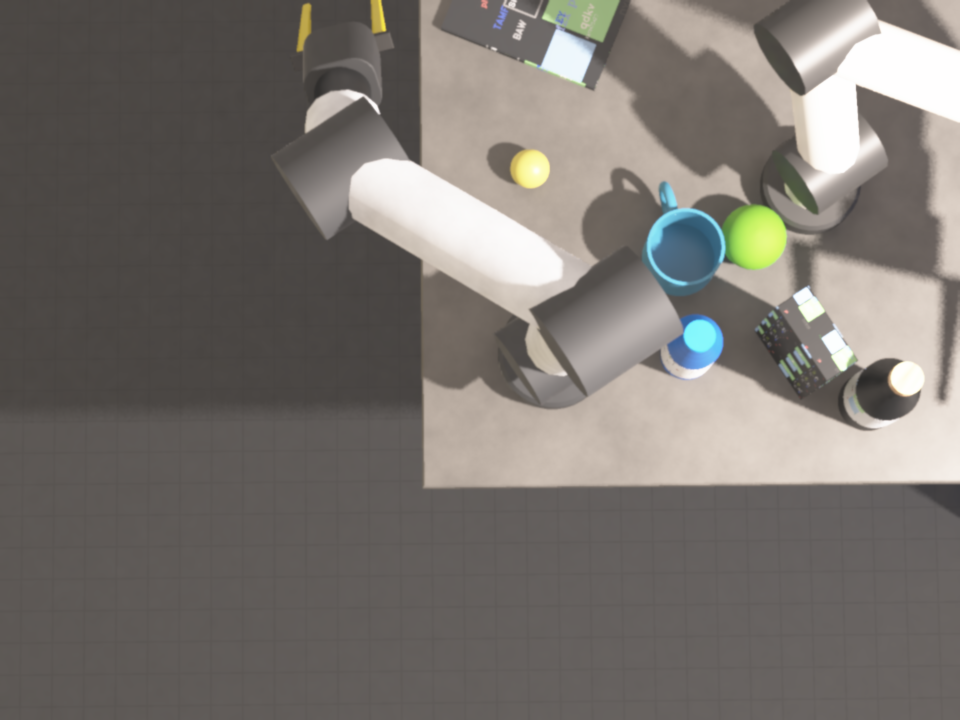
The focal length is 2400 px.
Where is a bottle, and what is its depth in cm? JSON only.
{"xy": [880, 394], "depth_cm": 229.4}
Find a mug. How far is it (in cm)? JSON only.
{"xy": [682, 247], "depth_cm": 247.9}
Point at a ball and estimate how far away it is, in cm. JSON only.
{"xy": [529, 168], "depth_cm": 245.2}
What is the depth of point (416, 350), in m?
3.419
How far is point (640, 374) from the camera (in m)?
2.468
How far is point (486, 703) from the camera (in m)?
3.362
